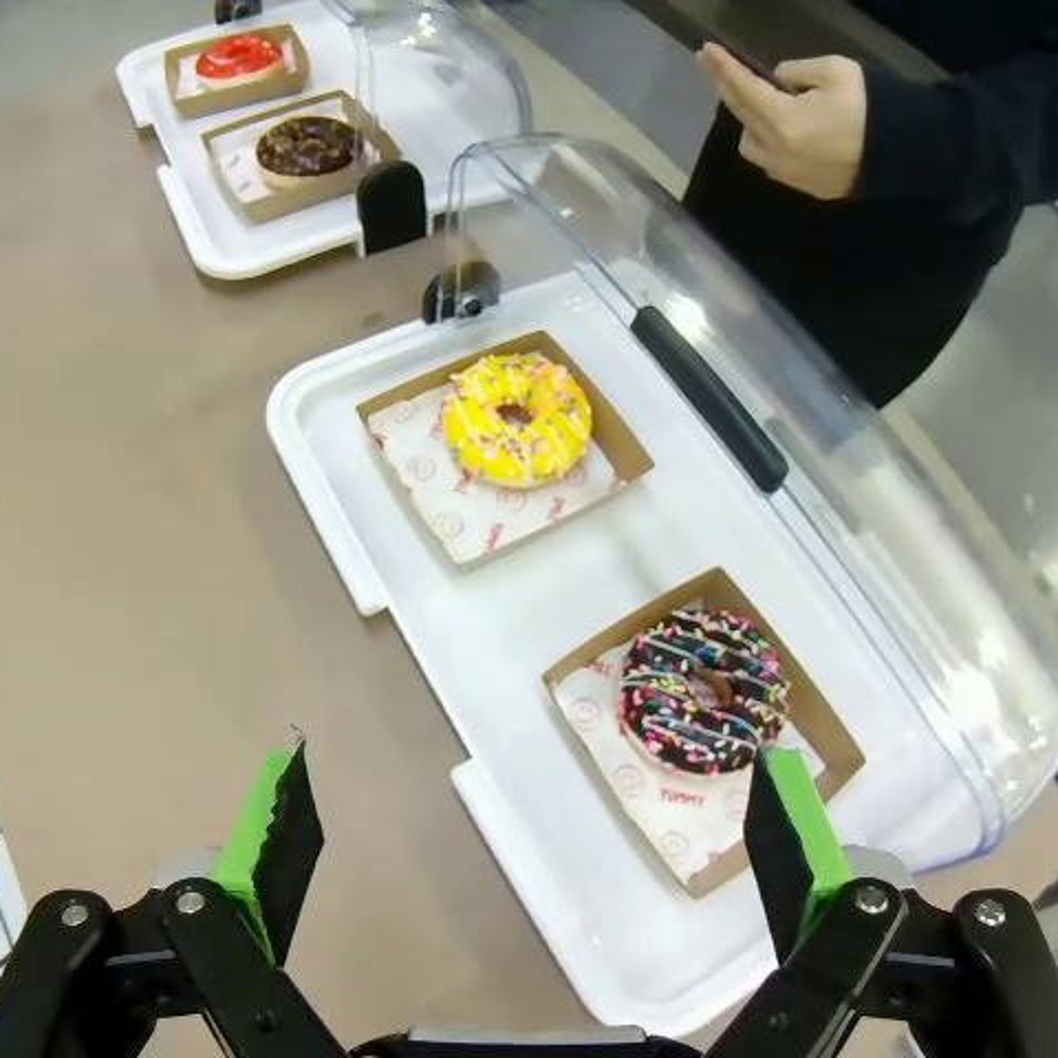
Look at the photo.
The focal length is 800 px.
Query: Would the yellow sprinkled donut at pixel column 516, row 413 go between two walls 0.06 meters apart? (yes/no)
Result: no
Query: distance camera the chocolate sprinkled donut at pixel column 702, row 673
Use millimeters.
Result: 414 millimeters from the camera.
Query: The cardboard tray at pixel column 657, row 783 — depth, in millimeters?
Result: It's roughly 421 millimeters from the lens.
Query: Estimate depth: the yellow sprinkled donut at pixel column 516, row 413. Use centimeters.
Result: About 50 centimeters.
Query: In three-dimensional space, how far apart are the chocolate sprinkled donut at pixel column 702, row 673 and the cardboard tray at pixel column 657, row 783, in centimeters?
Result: ~7 centimeters
